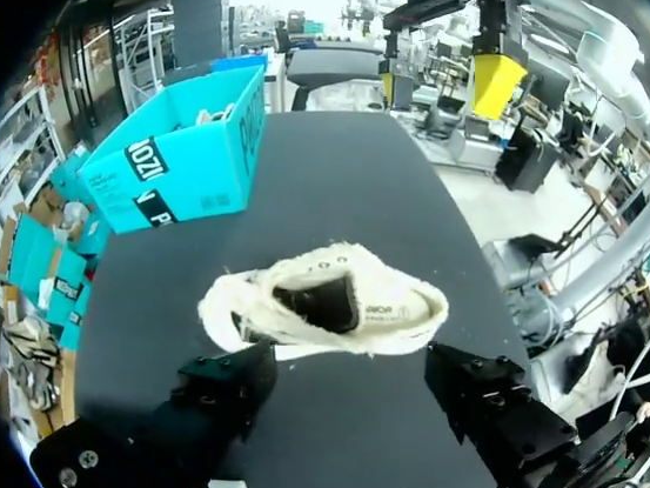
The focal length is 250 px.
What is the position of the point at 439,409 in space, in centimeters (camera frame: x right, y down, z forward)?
(12.1, 18.1, 20.6)

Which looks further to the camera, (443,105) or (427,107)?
(427,107)

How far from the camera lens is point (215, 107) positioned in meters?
0.562

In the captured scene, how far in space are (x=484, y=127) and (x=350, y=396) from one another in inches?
83.31

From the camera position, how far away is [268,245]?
0.344m

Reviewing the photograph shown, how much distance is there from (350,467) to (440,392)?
0.187m

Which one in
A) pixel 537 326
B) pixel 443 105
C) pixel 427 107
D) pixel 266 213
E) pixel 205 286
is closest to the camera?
pixel 205 286

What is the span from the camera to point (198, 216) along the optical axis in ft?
1.212

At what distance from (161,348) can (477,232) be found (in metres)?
1.639

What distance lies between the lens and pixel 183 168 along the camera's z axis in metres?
0.296

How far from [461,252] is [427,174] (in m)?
0.202

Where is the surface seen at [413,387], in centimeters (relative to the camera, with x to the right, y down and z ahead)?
(9.3, 15.6, 22.6)

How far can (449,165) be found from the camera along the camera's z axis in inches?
68.39

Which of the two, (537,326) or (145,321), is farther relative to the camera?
(537,326)

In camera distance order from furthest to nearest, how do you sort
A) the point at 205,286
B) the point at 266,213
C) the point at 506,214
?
the point at 506,214, the point at 266,213, the point at 205,286

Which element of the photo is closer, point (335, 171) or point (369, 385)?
point (369, 385)

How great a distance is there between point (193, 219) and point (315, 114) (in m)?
0.453

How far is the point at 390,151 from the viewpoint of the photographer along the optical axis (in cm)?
52.0

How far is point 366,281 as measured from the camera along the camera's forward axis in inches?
9.91

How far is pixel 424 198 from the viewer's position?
1.383 ft

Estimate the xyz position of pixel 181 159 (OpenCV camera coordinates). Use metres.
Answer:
(-0.197, -0.116, 0.283)

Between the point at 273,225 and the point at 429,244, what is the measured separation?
0.237 meters

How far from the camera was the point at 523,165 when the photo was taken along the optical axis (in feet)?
4.963
